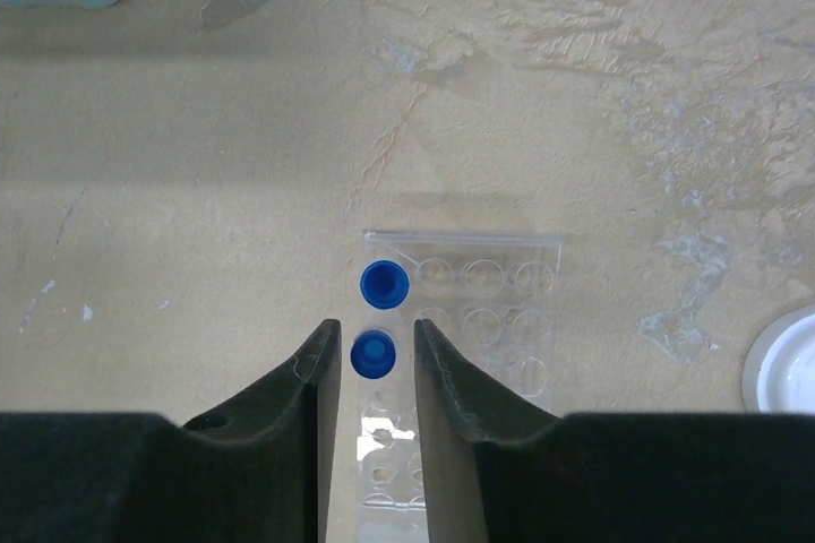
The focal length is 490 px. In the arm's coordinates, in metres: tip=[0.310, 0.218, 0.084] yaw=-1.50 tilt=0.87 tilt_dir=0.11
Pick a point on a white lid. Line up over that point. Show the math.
White lid: pixel (798, 368)
Where the gripper would land: (377, 329)
Error right in the picture ~ 0.173 m
Error up in the picture ~ -0.025 m
Picture right, in the arm's axes = (cos(yaw), sin(yaw)) = (cos(-1.50), sin(-1.50)) = (0.071, -0.997)
Picture up, in the arm's axes = (-sin(yaw), cos(yaw)) = (0.997, 0.071)
Move = error right * picture right + error up * picture up = 0.173 * (0.071, -0.997) + (-0.025) * (0.997, 0.071) = (-0.013, -0.174) m
Goal = tip + move = (0.310, 0.218) + (-0.013, -0.174) = (0.297, 0.044) m
Length of the move = sqrt((-0.013)**2 + (-0.174)**2) = 0.174 m
Lined up before moving (within 0.02 m)? 0.174 >= 0.02, so no
